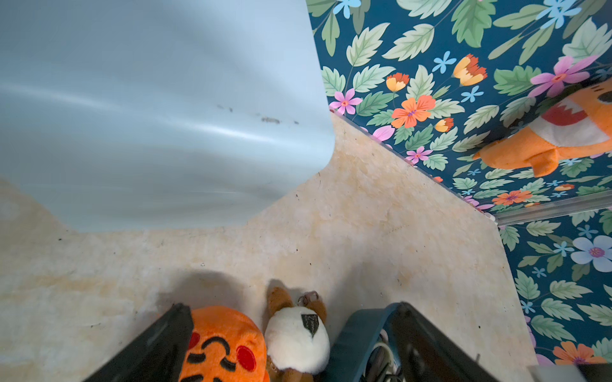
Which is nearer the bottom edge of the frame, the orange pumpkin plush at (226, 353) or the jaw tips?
the orange pumpkin plush at (226, 353)
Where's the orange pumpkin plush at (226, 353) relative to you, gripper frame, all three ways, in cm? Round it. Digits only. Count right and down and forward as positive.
[-5, 8, 3]
